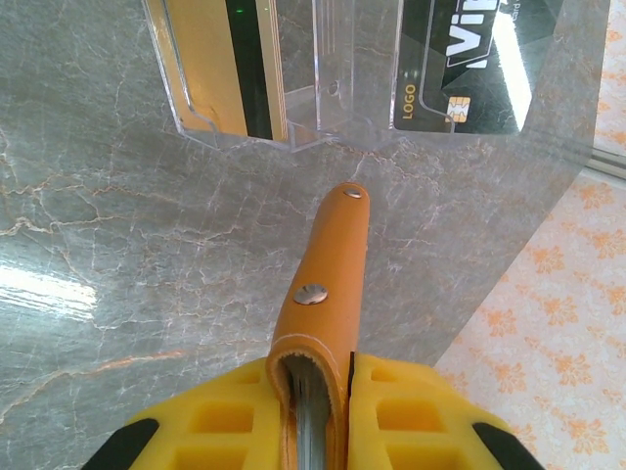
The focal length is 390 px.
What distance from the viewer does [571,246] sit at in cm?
67.5

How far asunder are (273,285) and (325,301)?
0.210 m

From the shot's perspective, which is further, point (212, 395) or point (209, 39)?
point (209, 39)

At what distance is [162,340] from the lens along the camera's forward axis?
0.801 ft

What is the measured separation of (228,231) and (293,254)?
0.064 metres

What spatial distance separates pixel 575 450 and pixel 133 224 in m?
0.697

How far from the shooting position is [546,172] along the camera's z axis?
0.549m

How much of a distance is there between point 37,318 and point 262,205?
0.433 feet

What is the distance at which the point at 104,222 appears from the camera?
18.4 centimetres

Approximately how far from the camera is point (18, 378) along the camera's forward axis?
0.195m

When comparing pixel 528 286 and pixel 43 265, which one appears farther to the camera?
pixel 528 286

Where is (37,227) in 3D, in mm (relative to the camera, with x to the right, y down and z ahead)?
(-118, -4, 167)

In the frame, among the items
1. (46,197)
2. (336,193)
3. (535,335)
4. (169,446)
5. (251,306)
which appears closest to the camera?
(169,446)

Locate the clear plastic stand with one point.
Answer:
(333, 88)

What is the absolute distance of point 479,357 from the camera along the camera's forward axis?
0.673m

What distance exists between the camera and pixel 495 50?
0.483 ft

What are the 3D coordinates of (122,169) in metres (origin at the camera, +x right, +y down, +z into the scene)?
(-0.086, -0.031, 0.178)

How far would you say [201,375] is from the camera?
28.5 centimetres
